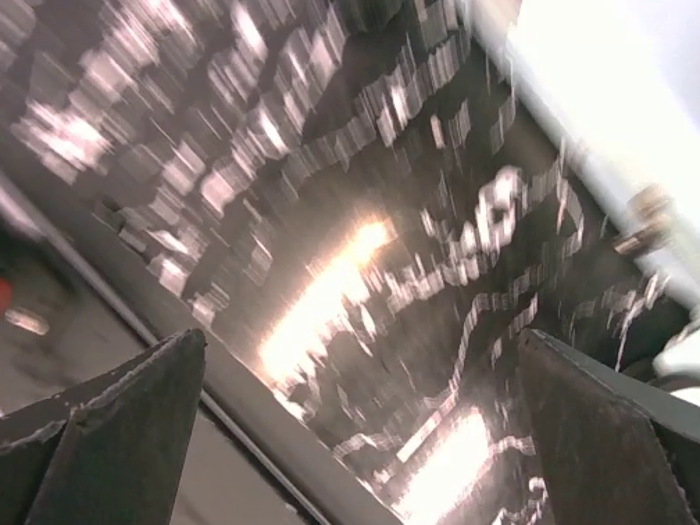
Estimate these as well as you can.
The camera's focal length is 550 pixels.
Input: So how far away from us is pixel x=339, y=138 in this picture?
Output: Around 361 millimetres.
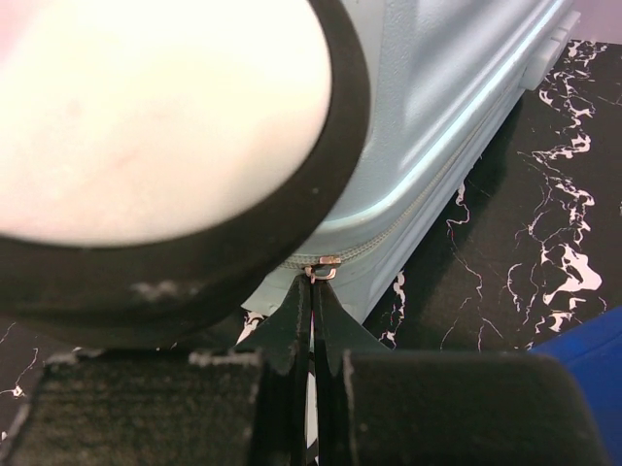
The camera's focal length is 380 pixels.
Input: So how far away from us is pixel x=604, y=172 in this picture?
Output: Around 329 millimetres.
